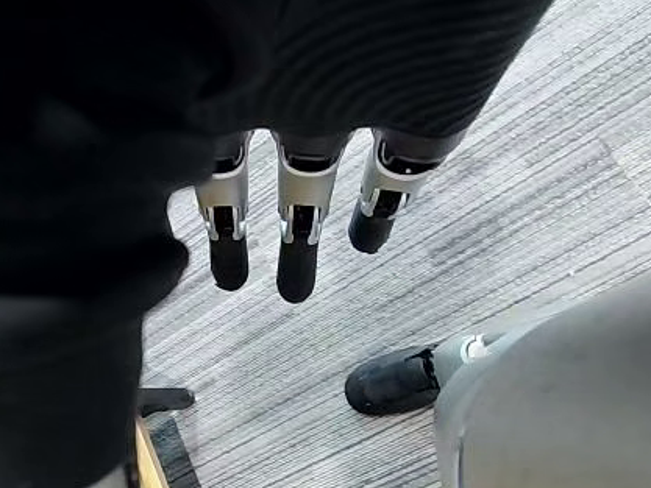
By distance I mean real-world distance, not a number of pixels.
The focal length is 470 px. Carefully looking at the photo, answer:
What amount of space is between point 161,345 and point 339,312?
260 mm

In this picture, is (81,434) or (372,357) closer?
(81,434)

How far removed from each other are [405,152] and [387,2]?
0.057 metres

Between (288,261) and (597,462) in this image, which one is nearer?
(597,462)

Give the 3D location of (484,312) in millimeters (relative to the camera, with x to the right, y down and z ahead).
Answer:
(171, 77, 533)

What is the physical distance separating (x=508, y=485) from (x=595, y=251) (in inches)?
18.25

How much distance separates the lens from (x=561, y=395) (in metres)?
0.121

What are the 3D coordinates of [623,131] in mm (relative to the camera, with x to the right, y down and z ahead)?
(305, -112, 554)

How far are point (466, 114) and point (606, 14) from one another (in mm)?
611

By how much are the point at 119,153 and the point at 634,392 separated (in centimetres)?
11.4

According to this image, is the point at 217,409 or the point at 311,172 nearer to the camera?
the point at 311,172

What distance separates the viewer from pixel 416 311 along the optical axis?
0.550 meters

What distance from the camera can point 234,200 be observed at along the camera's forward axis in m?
0.138

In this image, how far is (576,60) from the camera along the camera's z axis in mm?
586

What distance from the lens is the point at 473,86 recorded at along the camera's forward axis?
0.084 meters

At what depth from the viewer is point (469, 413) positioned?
0.158 m

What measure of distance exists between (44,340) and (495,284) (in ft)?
1.763

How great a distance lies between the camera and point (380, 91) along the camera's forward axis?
7.8 cm

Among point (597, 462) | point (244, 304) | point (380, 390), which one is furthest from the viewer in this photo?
point (244, 304)

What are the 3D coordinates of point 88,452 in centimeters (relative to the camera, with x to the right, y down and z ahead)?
(-3.1, 2.7, 5.4)

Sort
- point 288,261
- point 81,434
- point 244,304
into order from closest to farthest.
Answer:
point 81,434 → point 288,261 → point 244,304

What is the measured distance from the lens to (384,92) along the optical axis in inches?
3.11

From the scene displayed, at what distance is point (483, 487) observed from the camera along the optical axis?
0.134m
